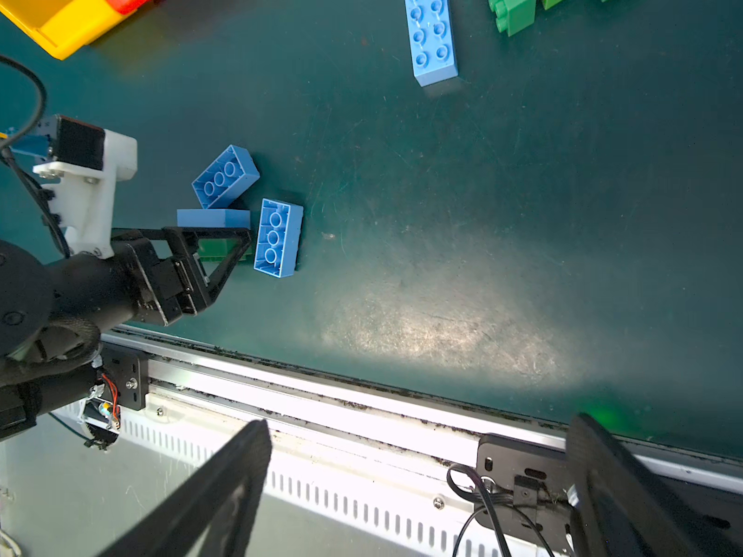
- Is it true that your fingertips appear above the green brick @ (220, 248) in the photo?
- No.
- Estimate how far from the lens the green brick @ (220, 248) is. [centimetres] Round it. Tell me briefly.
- About 30 centimeters.
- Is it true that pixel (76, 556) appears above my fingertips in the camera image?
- No.
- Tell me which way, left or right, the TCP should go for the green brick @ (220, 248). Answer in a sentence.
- For the green brick @ (220, 248), it's left.
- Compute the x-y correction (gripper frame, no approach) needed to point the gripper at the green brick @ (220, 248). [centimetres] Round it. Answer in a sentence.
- Move 18 centimeters to the left and 4 centimeters down.
